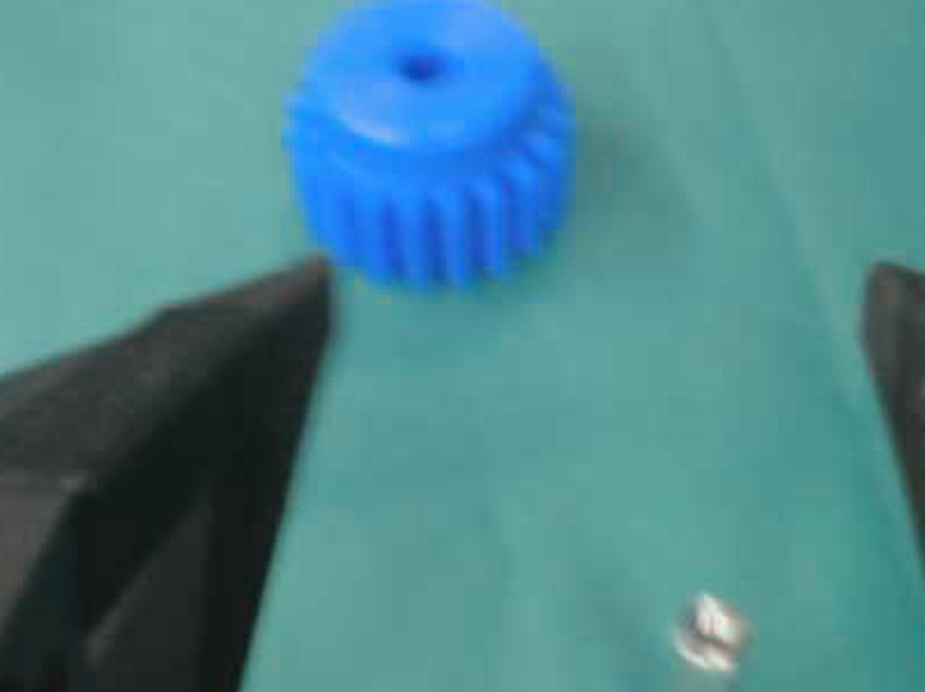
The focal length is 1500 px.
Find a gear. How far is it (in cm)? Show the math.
Pixel: (426, 132)
Edge pixels: (284, 139), (574, 139)
Size in pixels = 574 - 284 = 290 px
Physical size ≈ 6.6 cm
Distance from the camera = focal length * physical size / size in pixels = 1500 * 6.6 / 290 = 34.1 cm
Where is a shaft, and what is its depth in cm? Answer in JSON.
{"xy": [709, 628], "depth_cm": 25.8}
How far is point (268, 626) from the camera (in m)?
0.293
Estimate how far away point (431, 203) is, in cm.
33.0
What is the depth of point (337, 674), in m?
0.287
